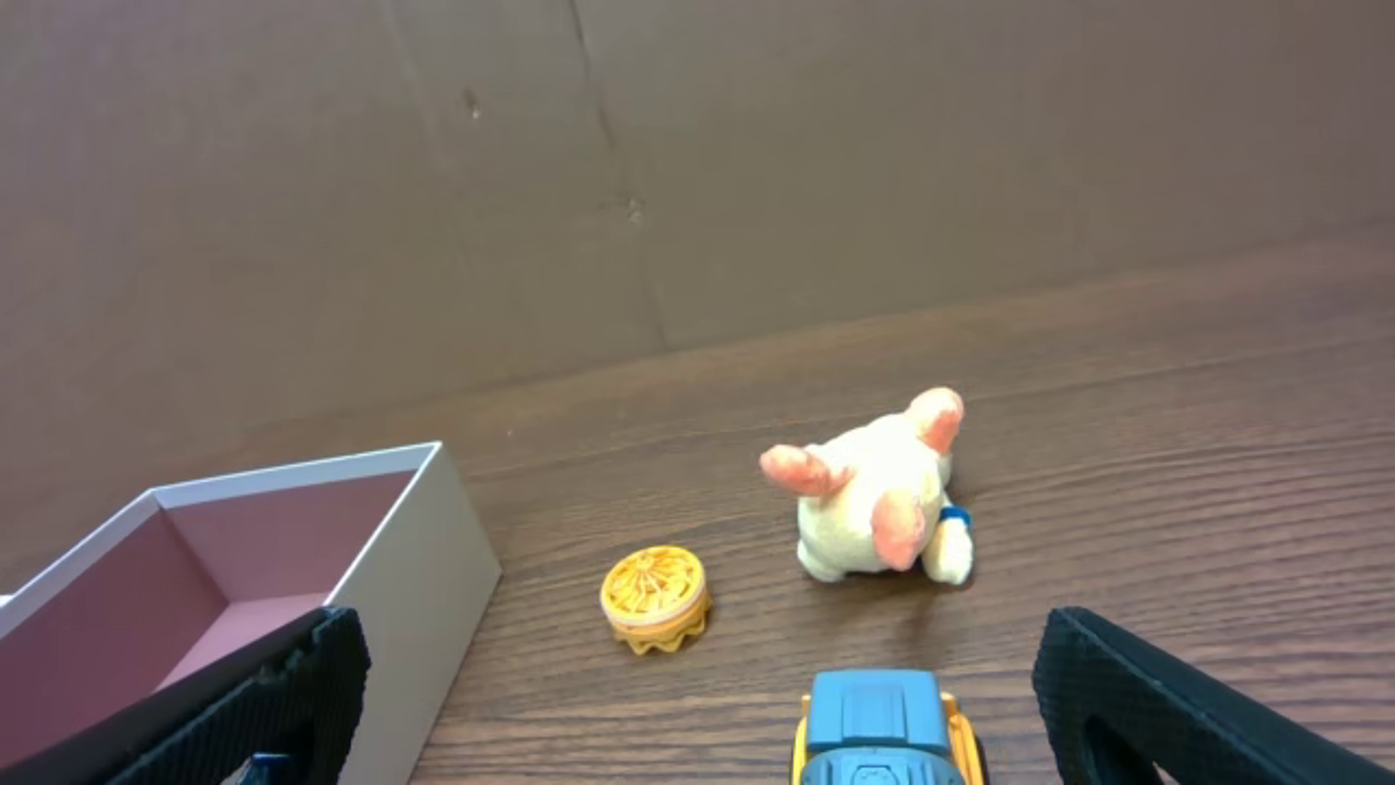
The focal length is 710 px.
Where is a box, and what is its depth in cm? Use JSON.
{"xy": [240, 548], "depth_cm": 42.6}
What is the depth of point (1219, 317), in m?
0.480
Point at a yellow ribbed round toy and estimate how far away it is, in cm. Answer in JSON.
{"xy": [657, 600], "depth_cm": 33.2}
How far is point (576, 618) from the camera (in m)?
0.368
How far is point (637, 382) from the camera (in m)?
0.605
